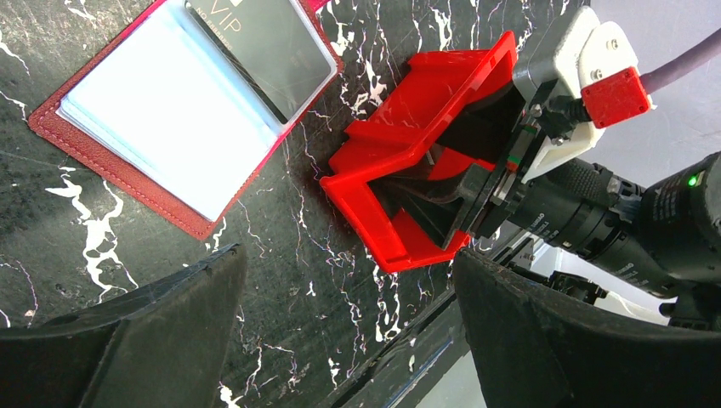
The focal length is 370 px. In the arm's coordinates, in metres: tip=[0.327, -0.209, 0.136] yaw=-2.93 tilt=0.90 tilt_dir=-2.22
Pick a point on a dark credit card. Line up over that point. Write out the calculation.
Dark credit card: pixel (256, 29)
Spot straight below the gripper: (224, 192)
Gap right in the image ~ 0.028 m
Gap up in the image ~ 0.092 m
Image right, in the arm's axes = (cos(yaw), sin(yaw)) = (cos(-2.93), sin(-2.93)) = (-0.978, -0.210)
Image up, in the arm's axes = (-sin(yaw), cos(yaw)) = (0.210, -0.978)
Move = gap right * image right + gap up * image up = 0.028 * (-0.978, -0.210) + 0.092 * (0.210, -0.978) = (-0.008, -0.096) m
Goal = tip + move = (0.327, -0.209) + (-0.008, -0.096) = (0.319, -0.305) m
Distance to move = sqrt((-0.008)**2 + (-0.096)**2) = 0.096 m
Lined up already (within 0.02 m)? 0.096 >= 0.02, so no
